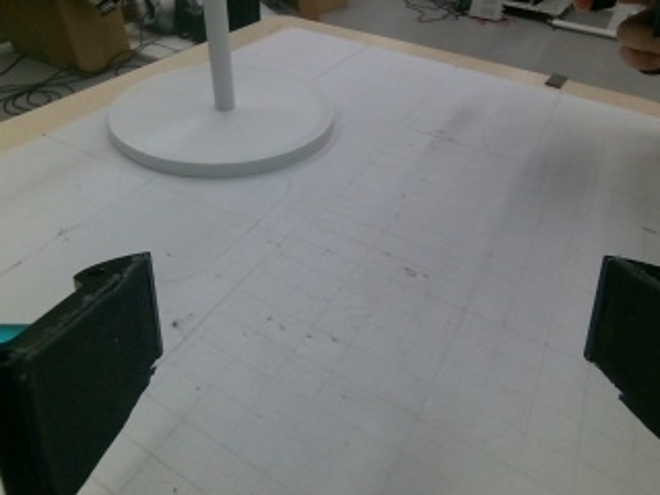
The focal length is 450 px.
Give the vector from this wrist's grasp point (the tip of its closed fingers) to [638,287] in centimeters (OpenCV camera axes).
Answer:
(4.7, 0.0, -3.2)

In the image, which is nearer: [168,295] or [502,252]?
[168,295]

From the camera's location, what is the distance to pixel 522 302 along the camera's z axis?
10.90 inches

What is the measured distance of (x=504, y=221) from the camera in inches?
13.22

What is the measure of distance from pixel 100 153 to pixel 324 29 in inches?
18.05

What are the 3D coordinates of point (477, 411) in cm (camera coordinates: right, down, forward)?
(7.3, 8.1, 22.0)

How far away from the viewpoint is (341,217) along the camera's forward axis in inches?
12.89

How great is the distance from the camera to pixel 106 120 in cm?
41.4

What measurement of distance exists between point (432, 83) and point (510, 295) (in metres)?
0.329

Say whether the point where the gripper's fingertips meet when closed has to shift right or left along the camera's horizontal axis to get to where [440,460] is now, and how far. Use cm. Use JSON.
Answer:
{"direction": "right", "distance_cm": 4.1}

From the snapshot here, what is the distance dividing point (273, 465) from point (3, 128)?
40.0cm

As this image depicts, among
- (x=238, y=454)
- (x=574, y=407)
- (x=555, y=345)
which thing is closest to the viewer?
(x=238, y=454)

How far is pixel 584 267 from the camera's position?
0.304 meters

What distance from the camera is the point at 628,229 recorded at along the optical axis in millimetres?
338

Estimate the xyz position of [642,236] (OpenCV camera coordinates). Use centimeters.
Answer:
(23.4, -0.9, 33.4)

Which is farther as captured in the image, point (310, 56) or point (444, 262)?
point (310, 56)

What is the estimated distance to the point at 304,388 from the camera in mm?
224

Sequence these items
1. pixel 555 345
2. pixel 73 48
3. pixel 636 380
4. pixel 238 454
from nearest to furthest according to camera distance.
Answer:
pixel 636 380
pixel 238 454
pixel 555 345
pixel 73 48

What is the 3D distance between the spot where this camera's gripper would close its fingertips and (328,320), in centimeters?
14.7

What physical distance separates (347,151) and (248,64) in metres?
0.188

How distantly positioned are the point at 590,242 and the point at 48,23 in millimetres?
2251

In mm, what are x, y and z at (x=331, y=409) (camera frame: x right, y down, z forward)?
(0, 78, 216)

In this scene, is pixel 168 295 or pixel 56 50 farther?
pixel 56 50

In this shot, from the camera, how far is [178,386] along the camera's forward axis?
0.220 metres

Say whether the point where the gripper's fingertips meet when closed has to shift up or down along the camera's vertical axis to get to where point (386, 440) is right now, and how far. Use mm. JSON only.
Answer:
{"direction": "down", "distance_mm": 82}

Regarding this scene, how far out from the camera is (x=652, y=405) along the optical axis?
7.7cm

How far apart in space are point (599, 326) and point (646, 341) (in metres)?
0.012
